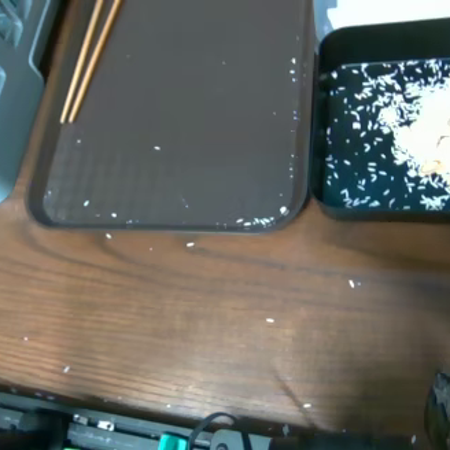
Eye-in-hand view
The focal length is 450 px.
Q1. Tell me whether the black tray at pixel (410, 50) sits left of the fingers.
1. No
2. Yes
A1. 1. No

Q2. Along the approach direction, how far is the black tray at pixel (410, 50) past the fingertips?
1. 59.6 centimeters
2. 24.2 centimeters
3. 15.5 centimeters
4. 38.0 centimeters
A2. 4. 38.0 centimeters

